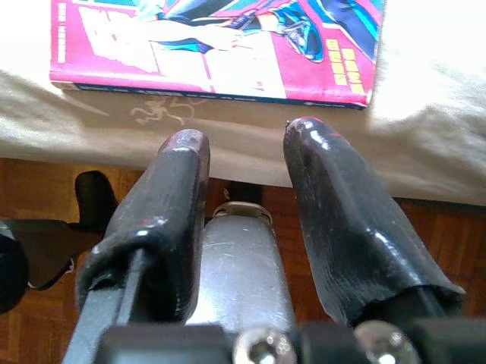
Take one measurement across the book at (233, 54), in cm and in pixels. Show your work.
Actual size: about 21.0 cm
Edges: (52, 54), (376, 54)
Apparent size = 376 - 52 = 324 px
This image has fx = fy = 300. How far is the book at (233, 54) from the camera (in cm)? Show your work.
Distance = focal length * actual size / apparent size = 300 * 21.0 / 324 = 19.4 cm
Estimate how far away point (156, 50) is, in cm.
19.7
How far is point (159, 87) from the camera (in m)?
0.199
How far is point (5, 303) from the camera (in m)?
0.356
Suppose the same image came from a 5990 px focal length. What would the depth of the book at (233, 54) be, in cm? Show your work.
Distance = focal length * actual size / apparent size = 5990 * 21.0 / 324 = 388.2 cm
